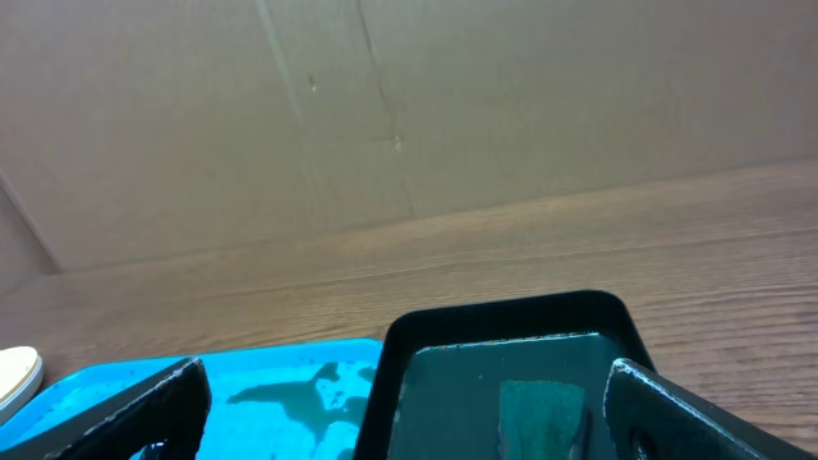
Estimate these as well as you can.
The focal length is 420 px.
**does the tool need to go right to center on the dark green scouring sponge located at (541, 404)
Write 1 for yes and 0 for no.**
1

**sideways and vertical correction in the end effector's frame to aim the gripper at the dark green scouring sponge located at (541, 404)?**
right by 8.4 cm, then down by 13.7 cm

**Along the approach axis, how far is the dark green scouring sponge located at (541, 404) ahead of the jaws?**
about 11.8 cm

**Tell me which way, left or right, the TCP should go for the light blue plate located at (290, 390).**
left

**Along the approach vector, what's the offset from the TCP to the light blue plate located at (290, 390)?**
about 20.6 cm

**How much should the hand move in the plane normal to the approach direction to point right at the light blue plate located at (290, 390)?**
left by 10.5 cm, then down by 21.7 cm

